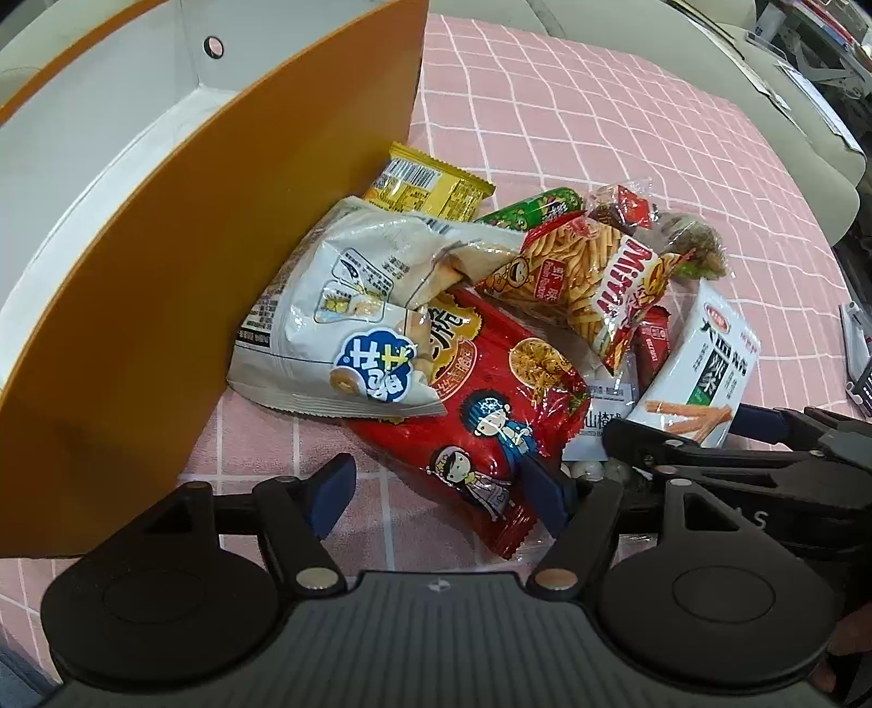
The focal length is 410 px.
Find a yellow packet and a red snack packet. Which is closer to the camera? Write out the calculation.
Yellow packet: pixel (416, 180), depth ≈ 22.1 cm
Red snack packet: pixel (513, 396), depth ≈ 17.2 cm
Comparison: 17.2 < 22.1
Closer: red snack packet
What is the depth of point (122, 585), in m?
0.046
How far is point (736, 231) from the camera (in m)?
0.290
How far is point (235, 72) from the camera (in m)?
0.249
